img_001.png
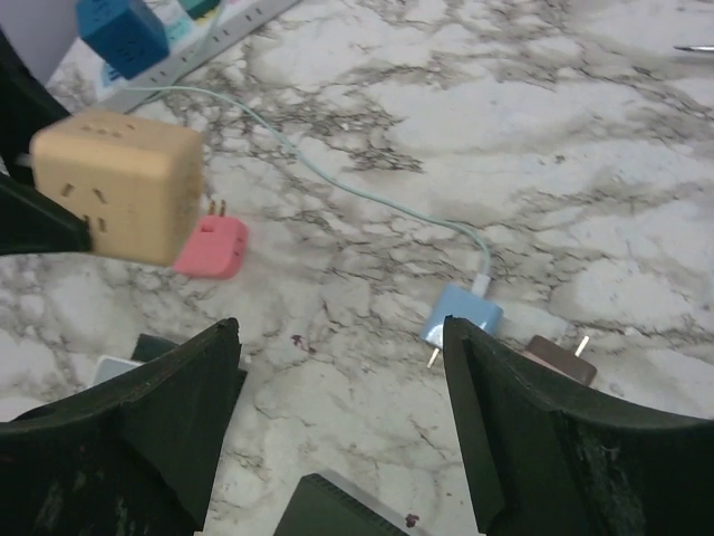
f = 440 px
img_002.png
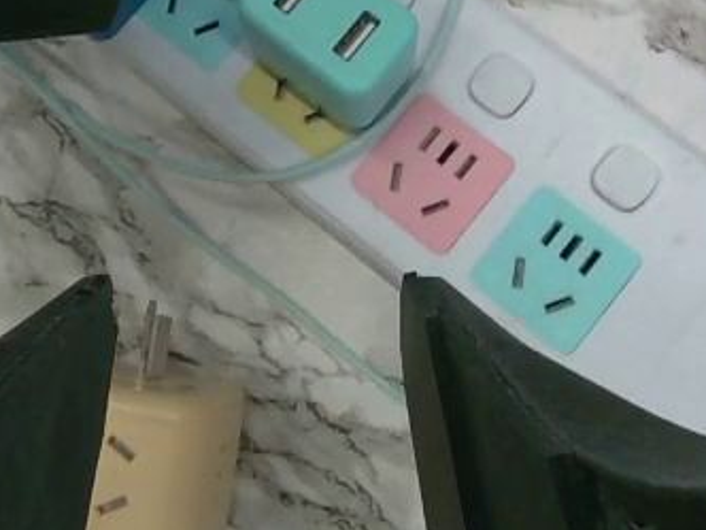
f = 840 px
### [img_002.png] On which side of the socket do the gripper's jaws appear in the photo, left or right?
left

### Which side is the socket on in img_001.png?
left

